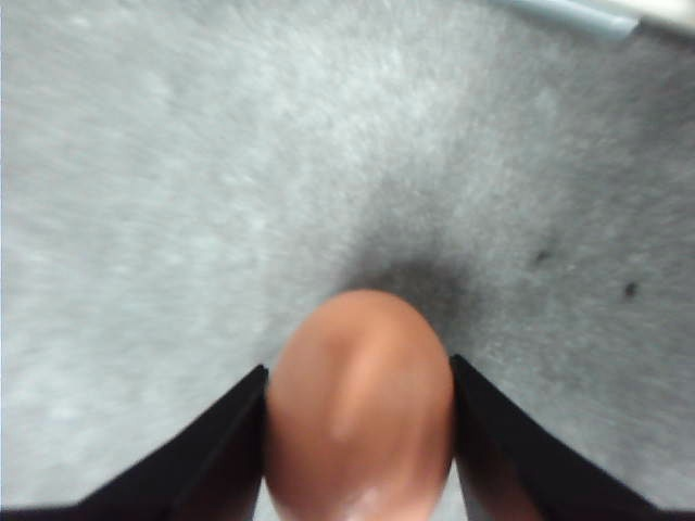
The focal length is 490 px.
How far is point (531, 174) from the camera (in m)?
0.135
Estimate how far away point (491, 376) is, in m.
0.136
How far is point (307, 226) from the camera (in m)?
0.143
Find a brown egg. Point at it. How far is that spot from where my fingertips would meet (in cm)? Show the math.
Where the fingertips would meet: pixel (360, 376), depth ~ 12.3 cm
Brown egg: pixel (361, 428), depth ~ 8.3 cm
Forward = object depth - fingertip depth = 8.3 - 12.3 = -4.0 cm
Right of the fingertips ~ 0.0 cm
Down from the fingertips ~ -0.1 cm
Total distance = sqrt(forward**2 + right**2 + down**2) = sqrt((-4.0)**2 + 0.0**2 + (-0.1)**2) = 4.0 cm
